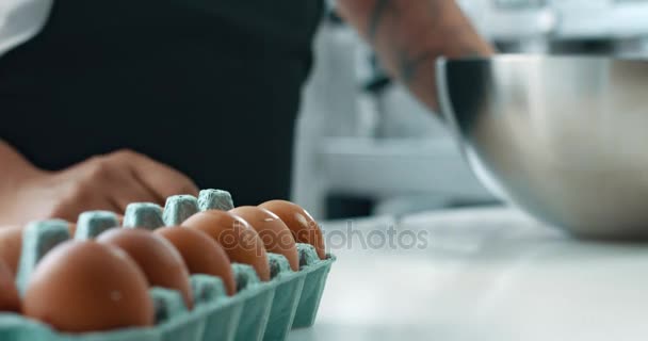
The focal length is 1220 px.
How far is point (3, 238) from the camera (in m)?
0.51
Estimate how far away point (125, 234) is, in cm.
47.1
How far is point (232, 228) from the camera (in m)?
0.52
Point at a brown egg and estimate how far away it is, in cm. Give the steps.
Location: (88, 289)
Endpoints: (28, 283), (149, 295)
Apparent span = sqrt((149 - 28)**2 + (295 - 283)**2) = 122 px
Physical span ~ 4.4 cm
Distance = focal length * physical span / apparent span = 1220 * 4.4 / 122 = 44.0 cm
